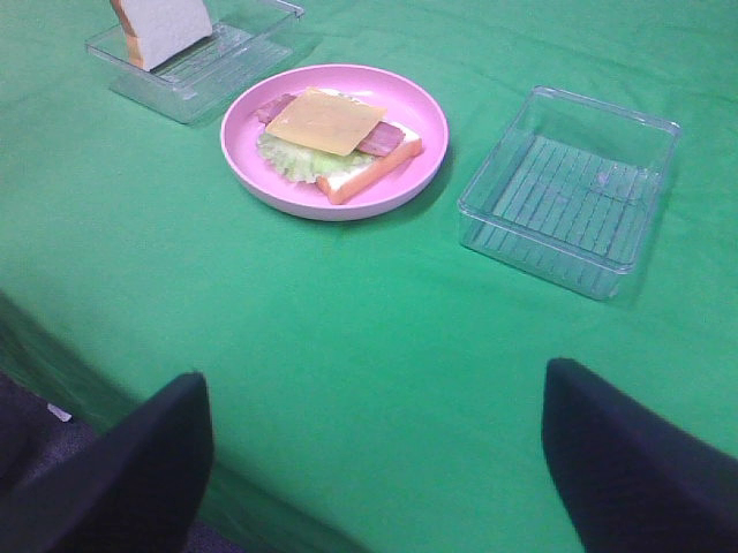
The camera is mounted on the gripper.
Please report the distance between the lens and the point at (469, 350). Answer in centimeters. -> 40.6 centimeters.
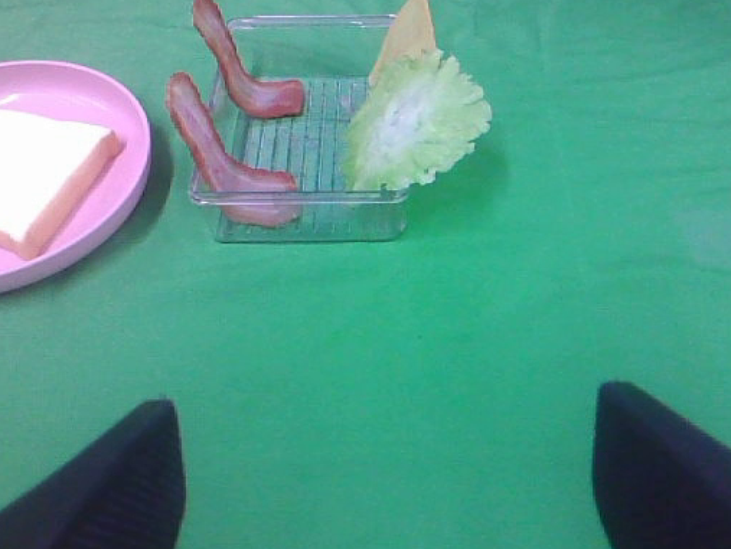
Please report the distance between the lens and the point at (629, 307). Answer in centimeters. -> 42.1 centimeters.
